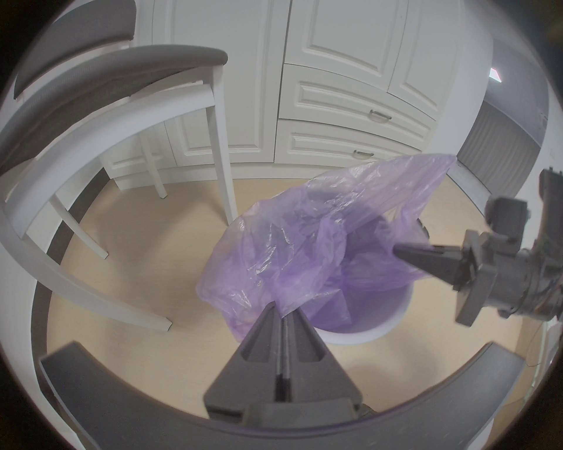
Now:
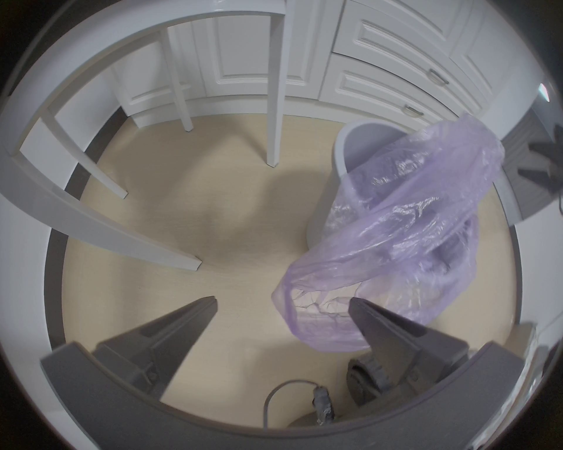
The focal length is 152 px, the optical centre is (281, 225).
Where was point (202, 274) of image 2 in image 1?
[172, 334]
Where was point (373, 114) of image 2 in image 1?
[326, 166]
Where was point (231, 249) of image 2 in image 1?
[197, 311]
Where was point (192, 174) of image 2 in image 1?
[164, 240]
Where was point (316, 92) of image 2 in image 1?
[271, 156]
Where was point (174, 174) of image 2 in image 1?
[148, 240]
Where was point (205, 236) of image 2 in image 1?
[174, 299]
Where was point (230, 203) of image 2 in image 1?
[196, 268]
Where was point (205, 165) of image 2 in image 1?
[176, 232]
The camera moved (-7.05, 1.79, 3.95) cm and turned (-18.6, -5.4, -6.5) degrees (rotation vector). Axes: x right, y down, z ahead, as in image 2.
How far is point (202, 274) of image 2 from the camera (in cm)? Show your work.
Same point in image 1: (172, 334)
Lens distortion: too large to triangulate
Depth by eye ≈ 30.6 cm
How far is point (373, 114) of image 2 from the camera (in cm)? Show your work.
Same point in image 1: (326, 166)
Lens distortion: too large to triangulate
Depth by eye ≈ 46.5 cm
